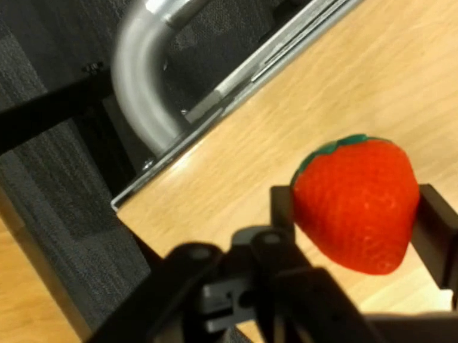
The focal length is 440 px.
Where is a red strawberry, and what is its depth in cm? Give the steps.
Location: (353, 182)
Opposite edges: (338, 263), (368, 137)
Apparent size = √((368 − 338)² + (263 − 137)²) = 130 px
True size ≈ 4.7 cm
Depth = focal length × true size ÷ apparent size = 440 × 4.7 ÷ 130 = 15.9 cm
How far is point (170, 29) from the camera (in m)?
0.204
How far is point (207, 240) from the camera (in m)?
0.221
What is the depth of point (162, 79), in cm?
21.2
